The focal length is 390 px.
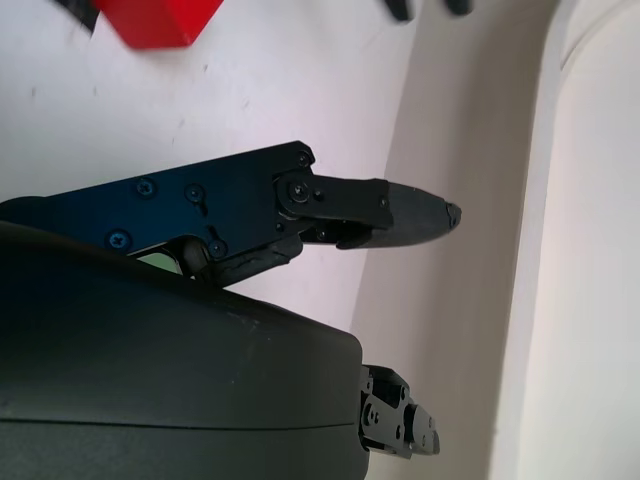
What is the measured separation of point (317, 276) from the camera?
0.521 m

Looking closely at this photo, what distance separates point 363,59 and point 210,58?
346 mm

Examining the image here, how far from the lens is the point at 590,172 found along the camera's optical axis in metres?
0.691

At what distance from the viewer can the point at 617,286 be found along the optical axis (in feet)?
2.104

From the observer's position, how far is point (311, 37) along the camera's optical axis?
0.428 m

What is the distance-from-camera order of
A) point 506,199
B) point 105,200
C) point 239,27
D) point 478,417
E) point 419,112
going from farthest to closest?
point 419,112 > point 506,199 > point 478,417 > point 239,27 > point 105,200

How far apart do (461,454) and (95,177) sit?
58.9 cm

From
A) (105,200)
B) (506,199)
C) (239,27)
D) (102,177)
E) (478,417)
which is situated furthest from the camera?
(506,199)

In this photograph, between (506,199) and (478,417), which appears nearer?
(478,417)

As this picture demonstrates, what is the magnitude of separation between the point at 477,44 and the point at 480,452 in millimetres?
739

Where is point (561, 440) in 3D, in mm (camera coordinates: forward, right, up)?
(611, 365, -313)

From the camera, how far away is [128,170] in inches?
9.48

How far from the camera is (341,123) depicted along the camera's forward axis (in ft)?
1.757

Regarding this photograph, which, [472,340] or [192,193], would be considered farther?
[472,340]

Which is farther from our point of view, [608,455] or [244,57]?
[608,455]

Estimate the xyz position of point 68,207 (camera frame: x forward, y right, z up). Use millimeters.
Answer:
(68, -46, 6)

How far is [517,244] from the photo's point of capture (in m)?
0.590

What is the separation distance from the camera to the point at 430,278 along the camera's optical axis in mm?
662

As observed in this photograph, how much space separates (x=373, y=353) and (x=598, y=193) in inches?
18.93

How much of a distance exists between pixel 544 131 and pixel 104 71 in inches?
24.81

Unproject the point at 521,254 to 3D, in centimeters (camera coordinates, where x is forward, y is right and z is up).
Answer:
(58.2, 28.7, -2.0)

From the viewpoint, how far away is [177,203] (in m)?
0.078

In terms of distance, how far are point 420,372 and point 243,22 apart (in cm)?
53.8
